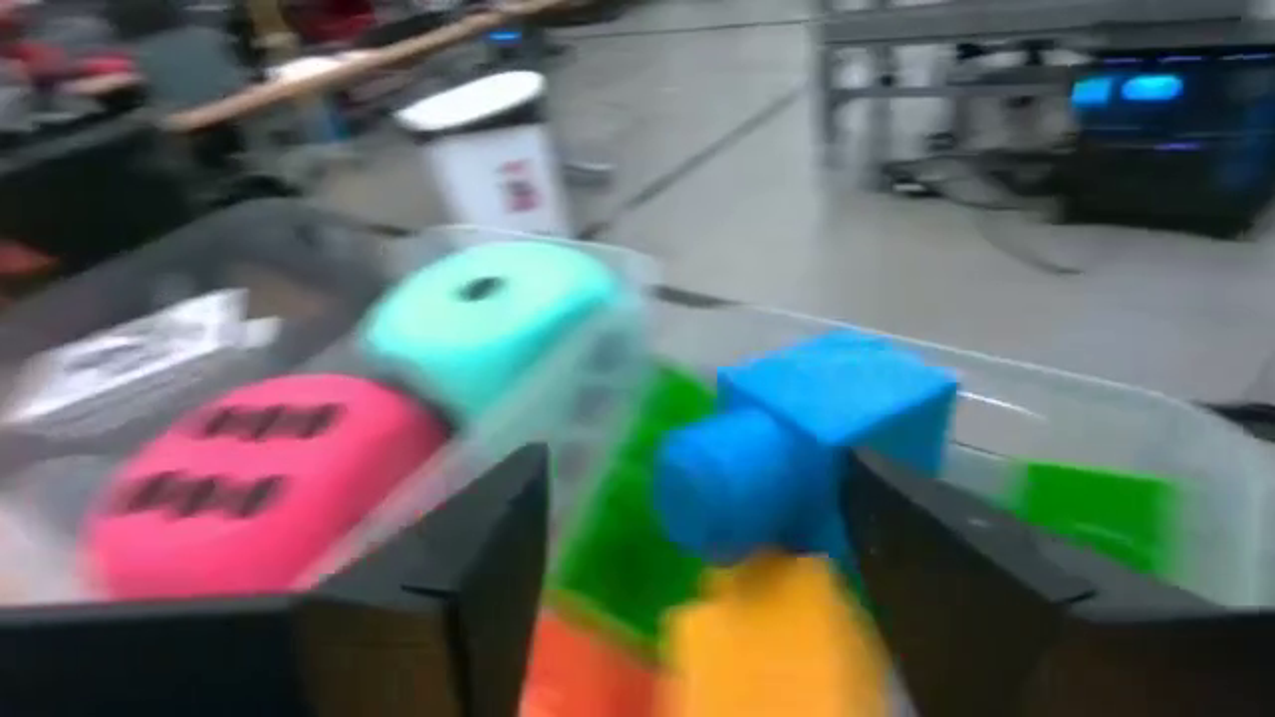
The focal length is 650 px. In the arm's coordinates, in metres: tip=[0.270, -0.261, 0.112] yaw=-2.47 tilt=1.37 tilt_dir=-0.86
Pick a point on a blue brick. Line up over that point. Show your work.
Blue brick: at (809, 443)
Going straight down, the gripper lands at: (704, 480)
Error right in the picture: about 0.019 m
Error up in the picture: about 0.006 m
Picture right, in the arm's axes = (cos(yaw), sin(yaw)) = (cos(-2.47), sin(-2.47)) = (-0.783, -0.622)
Picture up, in the arm's axes = (-sin(yaw), cos(yaw)) = (0.622, -0.783)
Move = error right * picture right + error up * picture up = 0.019 * (-0.783, -0.622) + 0.006 * (0.622, -0.783) = (-0.011, -0.017) m
Target = tip + move = (0.270, -0.261) + (-0.011, -0.017) = (0.259, -0.278) m
Distance to move = sqrt((-0.011)^2 + (-0.017)^2) = 0.02025 m
Lined up already (within 0.02 m)? 0.02025 >= 0.02, so no
